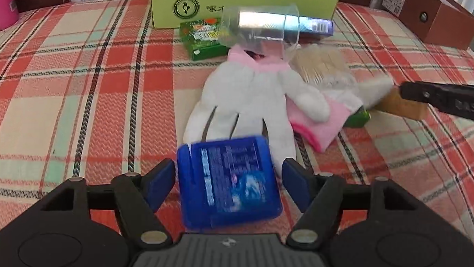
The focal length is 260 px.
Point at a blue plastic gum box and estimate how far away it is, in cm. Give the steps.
Pixel: (228, 182)
Opposite edges: (179, 189), (275, 175)
Size in the image = √((275 − 179)² + (189 − 175)²) = 97 px
True size ≈ 5.2 cm
Distance from the camera = focal length × true size ÷ size in the image = 260 × 5.2 ÷ 97 = 13.9 cm
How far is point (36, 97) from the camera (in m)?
0.231
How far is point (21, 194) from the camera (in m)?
0.155
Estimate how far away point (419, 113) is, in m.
0.205
